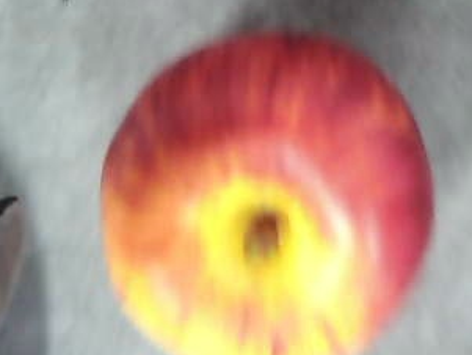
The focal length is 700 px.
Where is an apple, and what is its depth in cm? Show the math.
Location: (268, 200)
Edges: (102, 207), (432, 207)
Span in the image = 432 − 102 = 330 px
Actual span ≈ 6.8 cm
Depth = focal length × actual span / span in the image = 700 × 6.8 / 330 = 14.4 cm
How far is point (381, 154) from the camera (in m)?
0.137
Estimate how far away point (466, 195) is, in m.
0.192
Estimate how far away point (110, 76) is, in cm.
21.0
